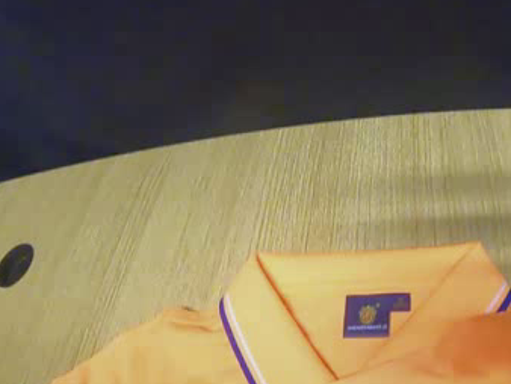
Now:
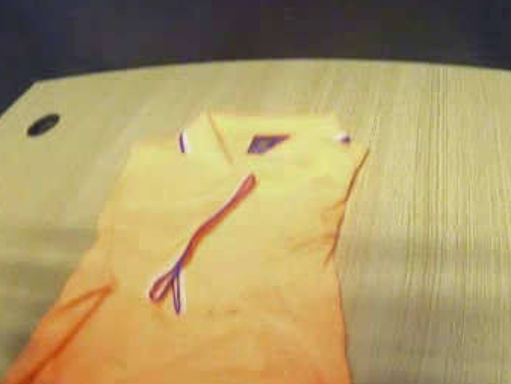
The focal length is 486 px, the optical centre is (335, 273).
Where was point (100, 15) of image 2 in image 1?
[46, 85]
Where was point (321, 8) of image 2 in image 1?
[401, 30]
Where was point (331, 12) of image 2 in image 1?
[420, 36]
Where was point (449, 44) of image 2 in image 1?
out of view
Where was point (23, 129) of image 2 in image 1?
out of view
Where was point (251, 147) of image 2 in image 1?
[348, 322]
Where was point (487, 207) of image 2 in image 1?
out of view
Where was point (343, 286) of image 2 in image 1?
out of view
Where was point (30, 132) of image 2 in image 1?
out of view
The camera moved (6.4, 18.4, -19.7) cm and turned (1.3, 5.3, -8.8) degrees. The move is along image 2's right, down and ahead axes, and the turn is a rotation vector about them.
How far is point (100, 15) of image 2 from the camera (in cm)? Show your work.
Match in image 1: (46, 85)
Lens distortion: too large to triangulate
Depth: about 54.1 cm
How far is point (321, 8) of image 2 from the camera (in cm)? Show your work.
Match in image 1: (401, 30)
Lens distortion: too large to triangulate
Depth: about 50.9 cm
